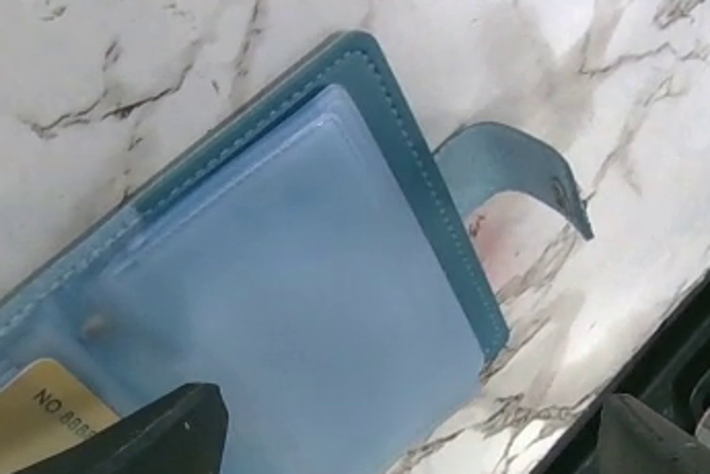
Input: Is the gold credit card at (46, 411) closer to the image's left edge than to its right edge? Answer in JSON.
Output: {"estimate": "yes"}
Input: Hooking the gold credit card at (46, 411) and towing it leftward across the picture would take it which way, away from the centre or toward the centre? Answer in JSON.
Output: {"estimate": "away from the centre"}
